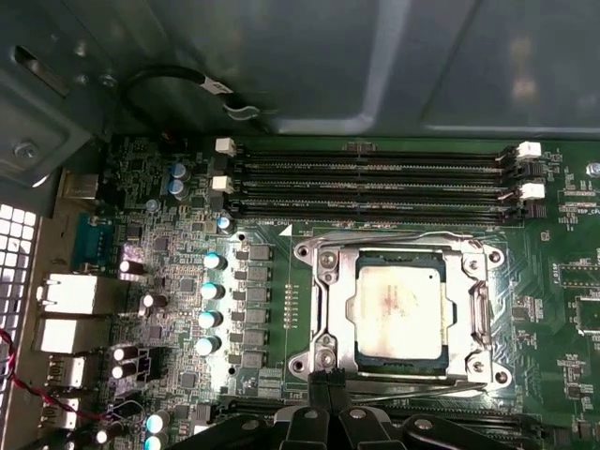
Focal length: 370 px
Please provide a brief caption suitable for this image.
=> Robot gripper above an open computer's motherboard
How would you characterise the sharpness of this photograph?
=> Slightly soft, with limited fine detail
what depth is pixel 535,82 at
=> 14.9 centimetres.
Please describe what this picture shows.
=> The picture shows a green circuit board mounted inside a metal computer case, with a processor seated in its socket, memory slots beside it, and part of a dark gripper at the bottom edge.
